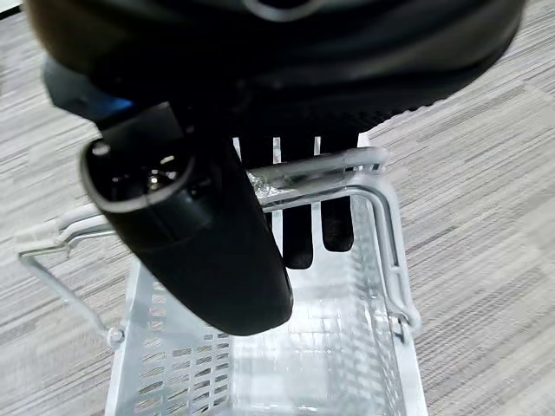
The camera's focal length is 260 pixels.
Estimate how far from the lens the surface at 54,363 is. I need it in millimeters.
The depth is 643 millimetres.
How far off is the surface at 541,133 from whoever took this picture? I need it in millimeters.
Estimated at 745 millimetres.
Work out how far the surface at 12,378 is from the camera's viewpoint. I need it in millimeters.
I'd say 638 millimetres.
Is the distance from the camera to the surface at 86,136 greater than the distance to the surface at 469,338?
Yep.
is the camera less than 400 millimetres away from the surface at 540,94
Nope.
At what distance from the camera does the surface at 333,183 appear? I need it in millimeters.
Roughly 102 millimetres.
